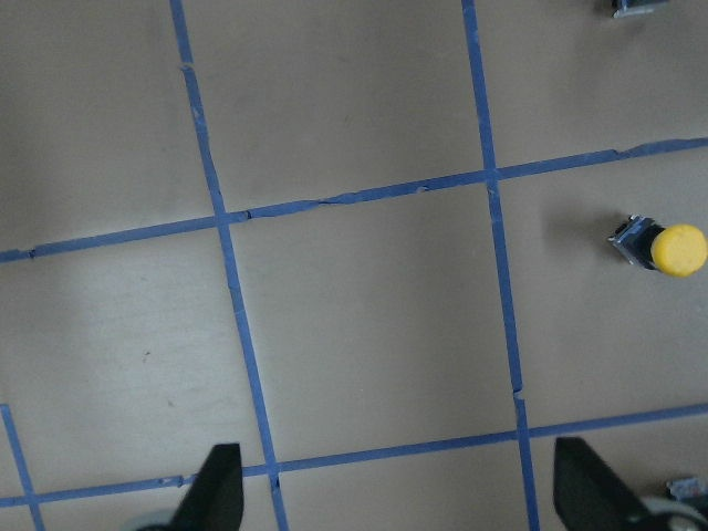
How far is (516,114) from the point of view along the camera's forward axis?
0.433 m

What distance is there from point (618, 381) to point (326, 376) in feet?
0.875

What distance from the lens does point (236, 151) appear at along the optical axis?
44.8cm

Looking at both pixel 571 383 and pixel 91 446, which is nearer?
pixel 571 383

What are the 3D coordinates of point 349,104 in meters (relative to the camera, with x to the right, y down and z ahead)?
(-0.006, -0.137, 0.438)

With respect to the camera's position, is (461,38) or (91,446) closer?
(461,38)

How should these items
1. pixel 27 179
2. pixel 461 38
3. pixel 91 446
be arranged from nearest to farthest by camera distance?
pixel 461 38 → pixel 27 179 → pixel 91 446

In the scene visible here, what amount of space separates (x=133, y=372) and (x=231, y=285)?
129 mm

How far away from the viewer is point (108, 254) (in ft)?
1.535

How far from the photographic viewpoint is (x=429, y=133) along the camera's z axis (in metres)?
0.439

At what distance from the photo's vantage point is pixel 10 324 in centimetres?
48.3

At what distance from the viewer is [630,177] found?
43.8 centimetres

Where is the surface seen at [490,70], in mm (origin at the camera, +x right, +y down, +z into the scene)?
(112, -163, 428)

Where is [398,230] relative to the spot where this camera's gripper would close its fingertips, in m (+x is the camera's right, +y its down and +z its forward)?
(0.026, -0.088, 0.293)

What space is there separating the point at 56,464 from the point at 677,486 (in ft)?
1.952

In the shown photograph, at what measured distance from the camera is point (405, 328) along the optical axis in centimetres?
46.7

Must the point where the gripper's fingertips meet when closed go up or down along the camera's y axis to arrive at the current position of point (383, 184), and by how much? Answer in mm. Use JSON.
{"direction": "up", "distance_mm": 128}

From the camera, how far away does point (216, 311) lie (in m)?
0.472

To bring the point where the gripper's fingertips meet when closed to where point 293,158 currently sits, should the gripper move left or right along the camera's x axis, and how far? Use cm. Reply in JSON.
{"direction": "left", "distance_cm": 6.6}

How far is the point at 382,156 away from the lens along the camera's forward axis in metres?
0.444

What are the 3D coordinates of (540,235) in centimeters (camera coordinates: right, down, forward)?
(16.1, -2.7, 44.9)

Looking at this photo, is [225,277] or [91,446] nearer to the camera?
[225,277]

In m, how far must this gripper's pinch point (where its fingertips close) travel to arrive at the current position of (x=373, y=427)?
0.338

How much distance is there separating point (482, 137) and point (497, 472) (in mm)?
310

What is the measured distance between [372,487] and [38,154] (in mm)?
434

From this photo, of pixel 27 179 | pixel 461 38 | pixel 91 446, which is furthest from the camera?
pixel 91 446

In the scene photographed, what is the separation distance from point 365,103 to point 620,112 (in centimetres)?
21.3
